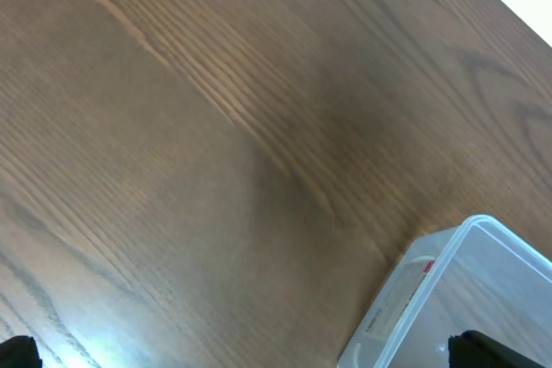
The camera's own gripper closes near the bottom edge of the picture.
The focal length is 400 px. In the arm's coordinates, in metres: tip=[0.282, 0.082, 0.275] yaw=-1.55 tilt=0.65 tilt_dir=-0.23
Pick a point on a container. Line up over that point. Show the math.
Container: at (473, 282)
Spot straight below the gripper: (199, 298)
Offset right in the image ≈ 0.285 m
Offset up in the image ≈ 0.016 m
Image right, in the arm's axes = (cos(yaw), sin(yaw)) = (cos(-1.55), sin(-1.55)) = (0.021, -1.000)
Image up, in the arm's axes = (-sin(yaw), cos(yaw)) = (1.000, 0.021)
Move = offset right × image right + offset up × image up = 0.285 × (0.021, -1.000) + 0.016 × (1.000, 0.021) = (0.022, -0.285) m
New position = tip + move = (0.282, 0.082) + (0.022, -0.285) = (0.304, -0.203) m
Distance to move = √(0.022² + (-0.285)²) = 0.286 m
Lined up before the move (within 0.02 m)? 0.286 ≥ 0.02, so no
